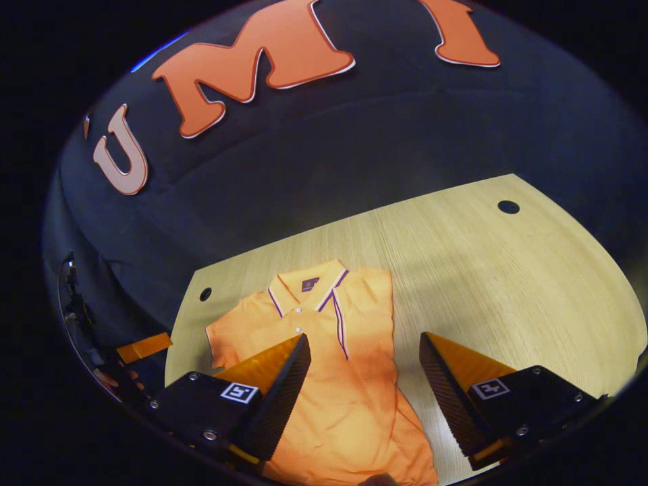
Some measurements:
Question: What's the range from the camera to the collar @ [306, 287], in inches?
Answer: Somewhere near 16.3 in.

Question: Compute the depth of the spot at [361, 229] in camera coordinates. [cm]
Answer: Depth: 48.4 cm.

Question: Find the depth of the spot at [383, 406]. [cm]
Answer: 19.1 cm or so.

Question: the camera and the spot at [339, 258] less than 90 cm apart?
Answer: Yes.

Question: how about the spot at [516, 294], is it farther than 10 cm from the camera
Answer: Yes.

